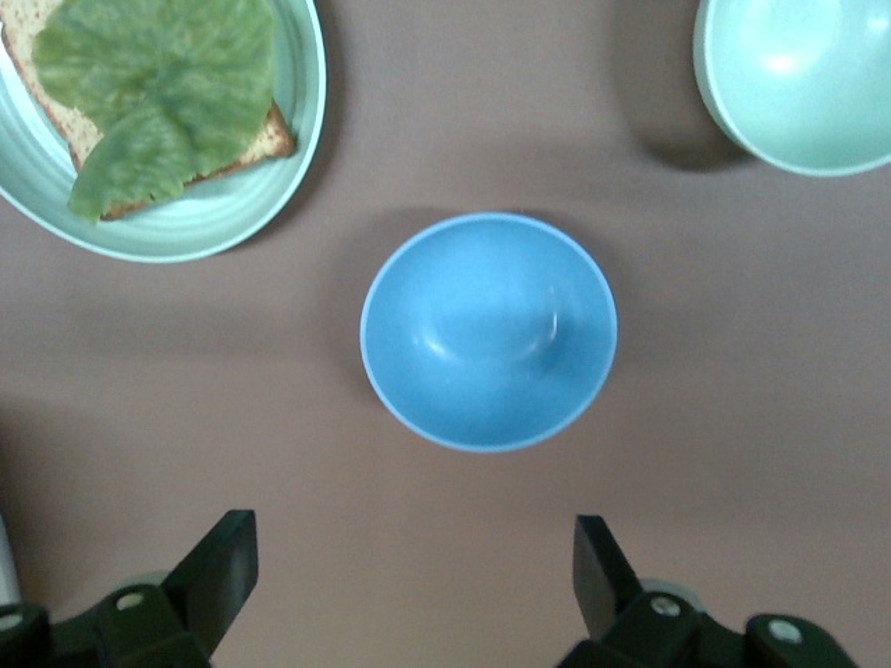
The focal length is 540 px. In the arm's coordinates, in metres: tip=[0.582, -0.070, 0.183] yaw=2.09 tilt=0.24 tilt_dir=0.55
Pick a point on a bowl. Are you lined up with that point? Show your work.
Bowl: pixel (487, 333)
Where the gripper would land: (430, 348)
Gap right in the image: about 0.035 m
Gap up in the image: about 0.007 m
Image right, in the arm's axes = (cos(yaw), sin(yaw)) = (cos(2.09), sin(2.09)) = (-0.496, 0.868)
Image up, in the arm's axes = (-sin(yaw), cos(yaw)) = (-0.868, -0.496)
Move = gap right * image right + gap up * image up = 0.035 * (-0.496, 0.868) + 0.007 * (-0.868, -0.496) = (-0.023, 0.027) m
Goal = tip + move = (0.582, -0.070) + (-0.023, 0.027) = (0.559, -0.043) m
Distance to move = sqrt((-0.023)^2 + 0.027^2) = 0.035 m
Lined up (within 0.02 m)? 0.035 >= 0.02, so no
